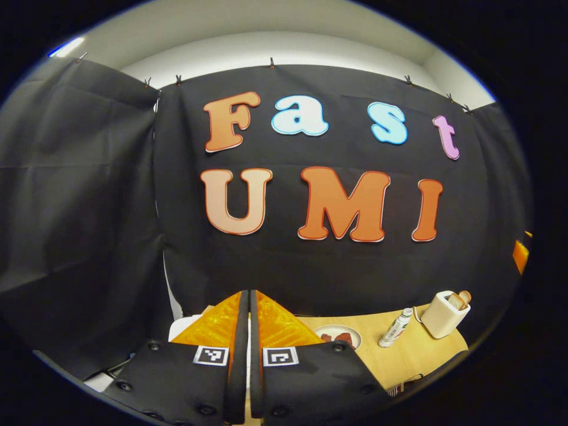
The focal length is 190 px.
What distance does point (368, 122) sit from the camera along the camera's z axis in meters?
0.633

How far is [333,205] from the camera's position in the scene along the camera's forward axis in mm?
684

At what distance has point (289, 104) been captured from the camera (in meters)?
0.682

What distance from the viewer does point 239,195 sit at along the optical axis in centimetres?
76.3

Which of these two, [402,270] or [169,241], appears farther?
[169,241]

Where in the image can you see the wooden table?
[403, 354]

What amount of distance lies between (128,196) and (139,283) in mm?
481

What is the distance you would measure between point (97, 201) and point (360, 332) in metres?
1.166

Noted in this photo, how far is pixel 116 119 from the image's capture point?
1.618 ft

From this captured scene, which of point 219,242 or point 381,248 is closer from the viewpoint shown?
point 381,248

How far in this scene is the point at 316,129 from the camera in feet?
2.210

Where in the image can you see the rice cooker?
(178, 323)

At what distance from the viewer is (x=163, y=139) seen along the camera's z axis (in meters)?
0.778

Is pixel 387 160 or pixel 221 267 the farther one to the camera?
pixel 221 267

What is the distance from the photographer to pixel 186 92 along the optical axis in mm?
739

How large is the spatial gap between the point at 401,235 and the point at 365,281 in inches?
10.36

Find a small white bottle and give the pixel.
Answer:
(395, 328)

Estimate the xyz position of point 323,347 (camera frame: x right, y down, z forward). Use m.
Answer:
(0.022, 0.068, 0.065)

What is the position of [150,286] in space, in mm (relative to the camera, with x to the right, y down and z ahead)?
(-665, 438, 722)

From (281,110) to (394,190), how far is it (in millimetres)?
586
